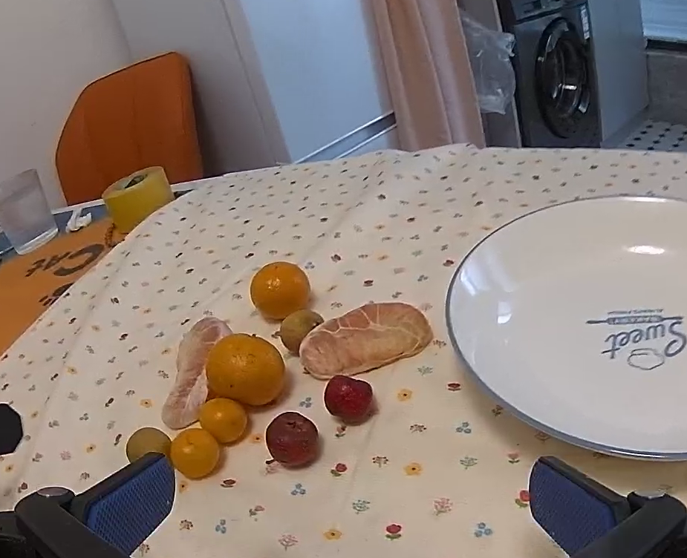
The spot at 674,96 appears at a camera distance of 2241 millimetres.
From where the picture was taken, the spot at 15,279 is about 612 millimetres away.
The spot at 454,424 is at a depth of 252 millimetres.
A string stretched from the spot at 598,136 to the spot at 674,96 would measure 726 millimetres.
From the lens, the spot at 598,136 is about 1984 millimetres away.
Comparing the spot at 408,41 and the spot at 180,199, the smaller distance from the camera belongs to the spot at 180,199.
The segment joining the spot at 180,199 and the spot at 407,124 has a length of 804 millimetres.
